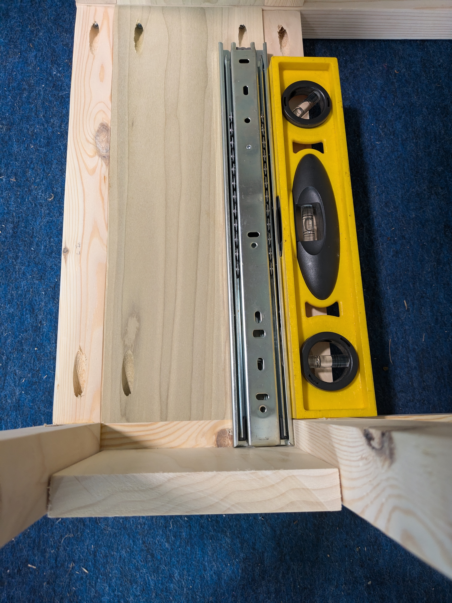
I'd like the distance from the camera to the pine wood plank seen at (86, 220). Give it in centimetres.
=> 47.5 cm
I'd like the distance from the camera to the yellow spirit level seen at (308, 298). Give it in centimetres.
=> 46.0 cm
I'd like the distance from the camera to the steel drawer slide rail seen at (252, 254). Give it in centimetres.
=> 46.2 cm
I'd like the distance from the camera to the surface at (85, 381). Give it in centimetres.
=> 44.6 cm
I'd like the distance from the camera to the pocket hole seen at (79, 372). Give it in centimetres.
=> 44.9 cm
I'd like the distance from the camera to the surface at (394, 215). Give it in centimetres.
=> 63.2 cm
